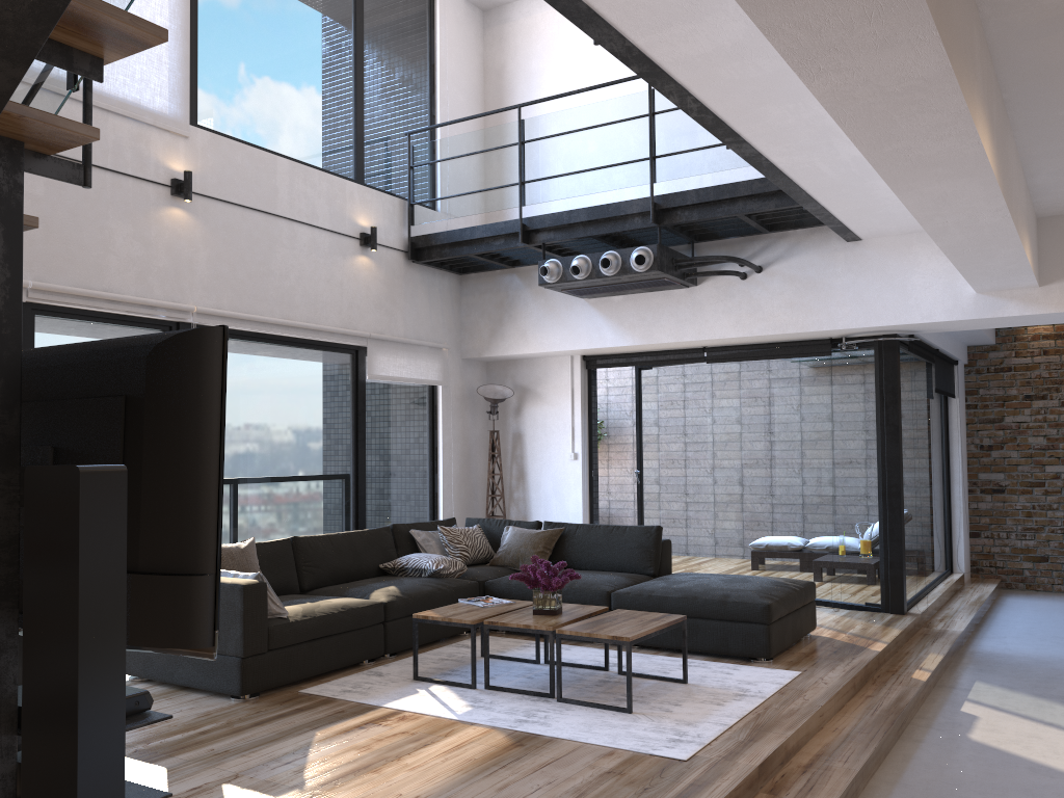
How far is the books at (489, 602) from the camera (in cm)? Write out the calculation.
Edge pixels: (462, 604), (510, 599)
True size ≈ 27.2 cm
Apparent size = √((510 - 462)² + (604 - 599)²) = 48 px
Focal length ≈ 920 px
Distance = focal length × true size / apparent size = 920 × 27.2 / 48 = 521.3 cm
